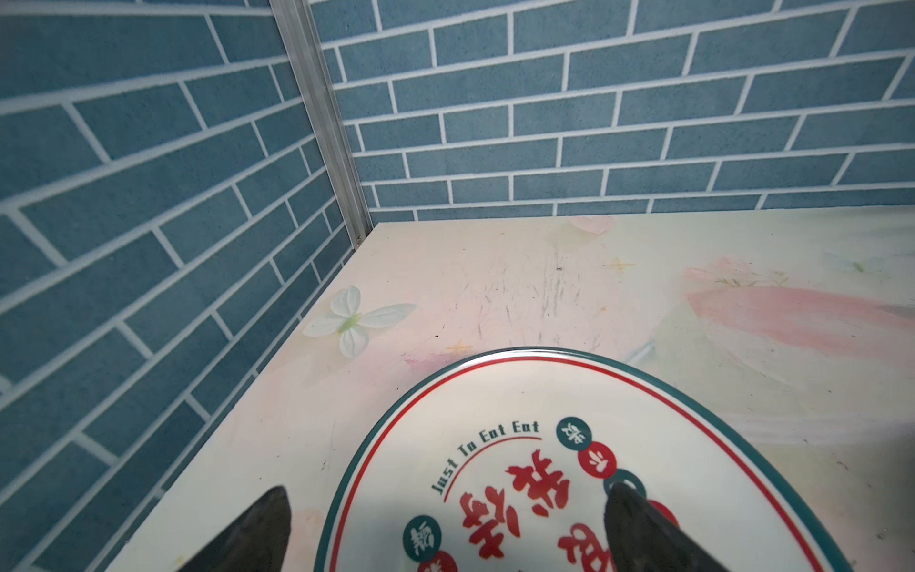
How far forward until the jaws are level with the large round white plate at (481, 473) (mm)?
57mm from the fingertips.
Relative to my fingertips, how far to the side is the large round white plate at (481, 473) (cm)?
For the large round white plate at (481, 473): 2.1cm to the right.
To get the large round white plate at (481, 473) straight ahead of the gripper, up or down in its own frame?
For pointing at the large round white plate at (481, 473), the required vertical shift in the end effector's frame is down.
